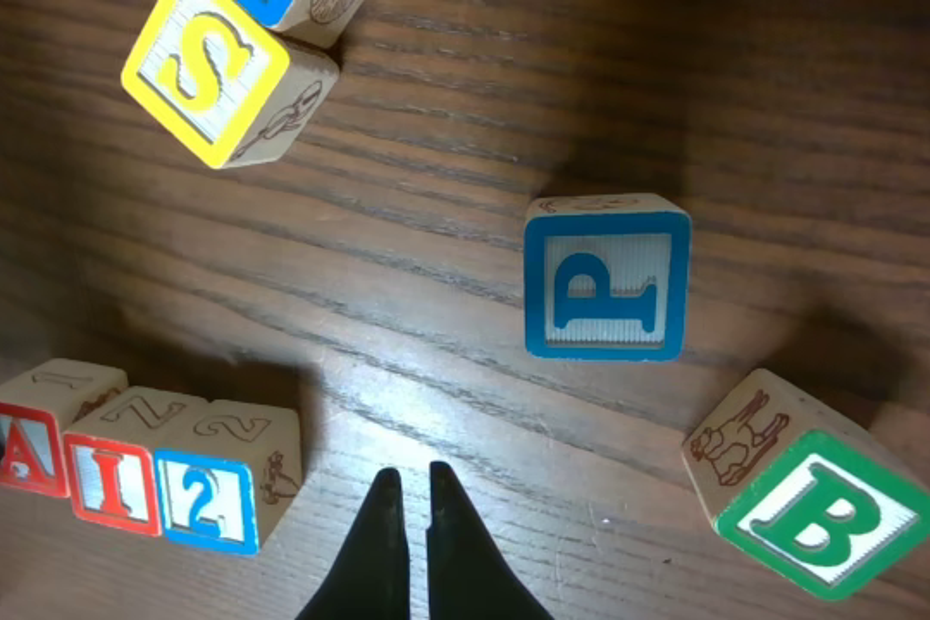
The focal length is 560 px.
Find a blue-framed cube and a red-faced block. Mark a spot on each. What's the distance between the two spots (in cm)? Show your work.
Blue-framed cube: at (205, 483), depth: about 14.8 cm
Red-faced block: at (111, 441), depth: about 15.2 cm
Offset in the image plane: about 2.9 cm
Depth offset = 15.2 - 14.8 = 0.4 cm
Distance = sqrt(offset in the image plane^2 + depth offset^2) = sqrt(2.9^2 + 0.4^2) = 2.9 cm
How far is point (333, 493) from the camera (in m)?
0.17
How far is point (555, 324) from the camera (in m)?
0.11
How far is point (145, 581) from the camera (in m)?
0.21
